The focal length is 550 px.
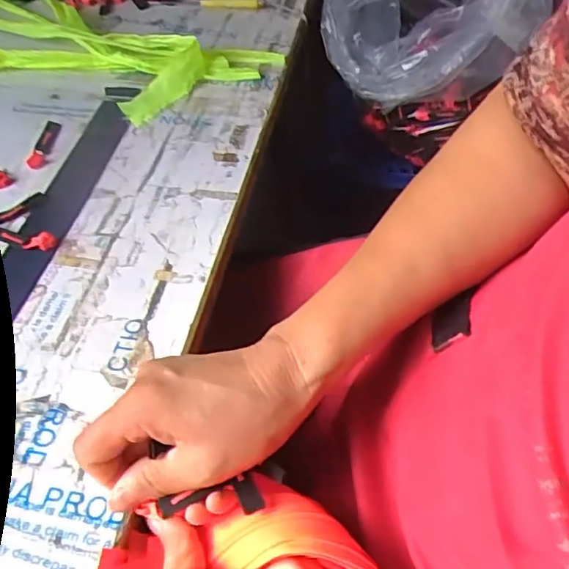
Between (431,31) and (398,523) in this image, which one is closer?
(398,523)

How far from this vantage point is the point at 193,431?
0.888 ft

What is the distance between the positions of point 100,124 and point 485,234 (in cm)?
38.6

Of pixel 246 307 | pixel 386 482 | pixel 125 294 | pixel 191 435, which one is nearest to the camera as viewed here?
pixel 191 435

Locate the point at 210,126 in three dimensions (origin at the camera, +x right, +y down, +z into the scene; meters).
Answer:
(-0.072, -0.152, 0.528)

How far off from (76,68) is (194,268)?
324 mm

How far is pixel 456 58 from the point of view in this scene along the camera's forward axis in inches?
23.21

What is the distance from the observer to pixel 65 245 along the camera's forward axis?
0.431 metres

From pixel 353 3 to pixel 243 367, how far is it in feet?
1.810

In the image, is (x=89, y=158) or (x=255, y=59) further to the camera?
(x=255, y=59)

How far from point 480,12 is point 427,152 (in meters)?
0.181

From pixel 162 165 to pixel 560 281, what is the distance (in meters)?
0.348

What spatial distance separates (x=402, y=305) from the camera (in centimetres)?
31.1

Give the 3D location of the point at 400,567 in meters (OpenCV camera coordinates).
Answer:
(0.061, 0.149, 0.288)

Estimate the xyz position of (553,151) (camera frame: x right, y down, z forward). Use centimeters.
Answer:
(14.7, -7.3, 29.9)

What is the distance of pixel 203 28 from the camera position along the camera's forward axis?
0.649 m

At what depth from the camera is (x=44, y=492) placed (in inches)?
12.16

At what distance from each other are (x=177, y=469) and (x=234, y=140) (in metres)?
0.331

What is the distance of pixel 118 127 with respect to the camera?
1.734 feet

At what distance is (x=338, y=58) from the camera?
65.8 centimetres

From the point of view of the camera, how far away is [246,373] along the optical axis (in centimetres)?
28.3

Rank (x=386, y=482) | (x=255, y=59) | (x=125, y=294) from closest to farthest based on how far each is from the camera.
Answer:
1. (x=386, y=482)
2. (x=125, y=294)
3. (x=255, y=59)

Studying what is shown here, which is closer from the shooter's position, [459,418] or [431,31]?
[459,418]
